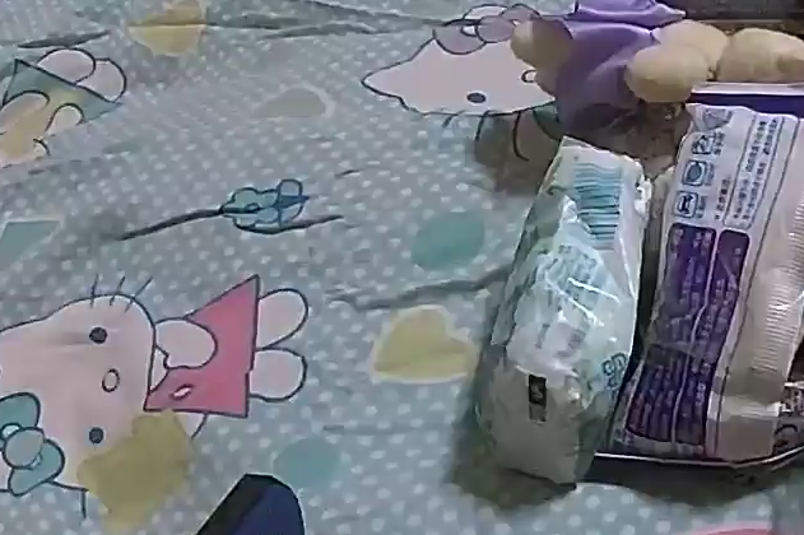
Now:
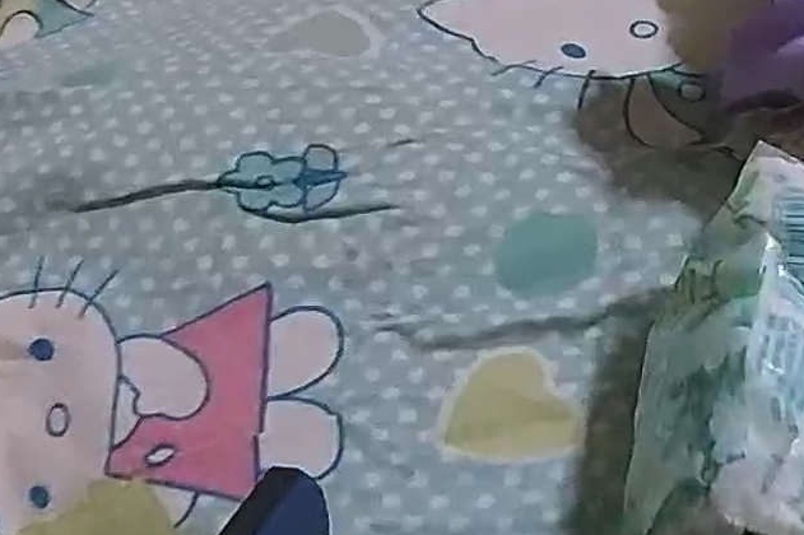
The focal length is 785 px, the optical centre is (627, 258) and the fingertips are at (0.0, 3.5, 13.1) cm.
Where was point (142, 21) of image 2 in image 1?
[159, 105]
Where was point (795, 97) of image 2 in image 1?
[619, 107]
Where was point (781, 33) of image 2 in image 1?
[591, 62]
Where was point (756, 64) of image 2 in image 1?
[576, 87]
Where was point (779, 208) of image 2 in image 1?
[573, 178]
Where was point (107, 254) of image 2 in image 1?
[144, 267]
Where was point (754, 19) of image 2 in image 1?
[571, 55]
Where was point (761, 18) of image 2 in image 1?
[575, 54]
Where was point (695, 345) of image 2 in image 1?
[517, 275]
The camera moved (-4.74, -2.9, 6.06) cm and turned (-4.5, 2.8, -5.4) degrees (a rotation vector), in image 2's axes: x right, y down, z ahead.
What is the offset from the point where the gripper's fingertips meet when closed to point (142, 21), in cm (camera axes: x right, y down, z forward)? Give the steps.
Same point in image 1: (159, 105)
Lens distortion: large, but it mostly cancels out here
Corrected for the turn = (159, 105) rotated by (4.5, -2.8, 5.4) degrees = (115, -14)
Disparity in y = -14 - 21 = -35 px
Pixels from centre = -14 - 258 = -272 px
Depth = (focal length * move down - pixels from centre * move ahead) / disparity = (785 * (-2.9) - (-272) * 6.06) / (-35) = (-2276.5 - (-1648.32)) / (-35) = -628.18 / (-35) = 17.9 cm
Right of the camera ≈ -13.4 cm
Down from the camera ≈ -6.6 cm
Offset = (right, down, depth) - fingertips = (-13.4, -6.6, 17.9) - (0.0, 3.5, 13.1) = (-13.4, -10.1, 4.8) cm
Between the fingers? no
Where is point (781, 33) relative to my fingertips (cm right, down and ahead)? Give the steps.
Same point in image 1: (591, 62)
Lens distortion: small
Corrected for the turn = (591, 62) rotated by (4.5, -2.8, 5.4) degrees = (573, -10)
Disparity in x = 573 - 781 = -208 px
Pixels from centre = 573 - 627 = -54 px
Depth = (focal length * move right - pixels from centre * move ahead) / disparity = (785 * (-4.74) - (-54) * 6.06) / (-208) = (-3720.9 - (-327.24)) / (-208) = -3393.66 / (-208) = 16.3 cm
Right of the camera ≈ 3.3 cm
Down from the camera ≈ -4.9 cm
Offset = (right, down, depth) - fingertips = (3.3, -4.9, 16.3) - (0.0, 3.5, 13.1) = (3.3, -8.4, 3.2) cm
Between the fingers? no
